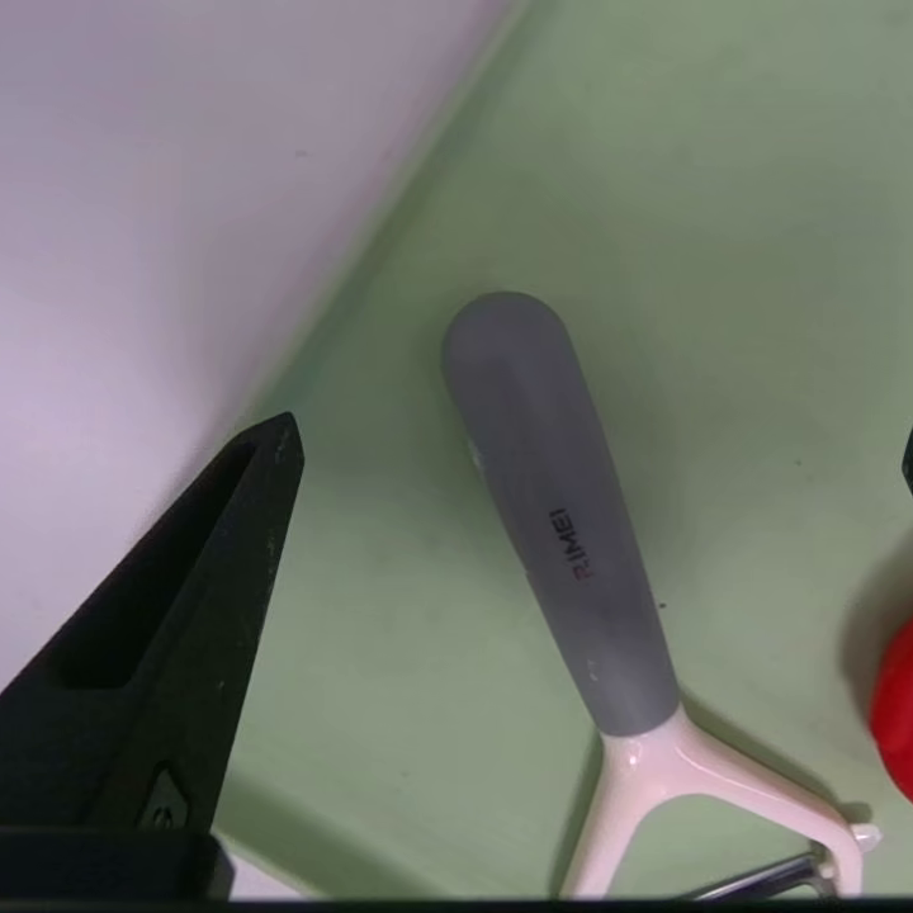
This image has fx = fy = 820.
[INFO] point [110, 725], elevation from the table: 9.4 centimeters
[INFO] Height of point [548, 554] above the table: 2.1 centimeters
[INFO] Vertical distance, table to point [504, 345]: 2.3 centimeters
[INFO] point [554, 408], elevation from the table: 2.2 centimeters
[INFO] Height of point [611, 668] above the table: 1.8 centimeters
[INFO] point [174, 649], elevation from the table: 8.5 centimeters
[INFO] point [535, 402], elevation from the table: 2.3 centimeters
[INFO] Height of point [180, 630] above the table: 8.3 centimeters
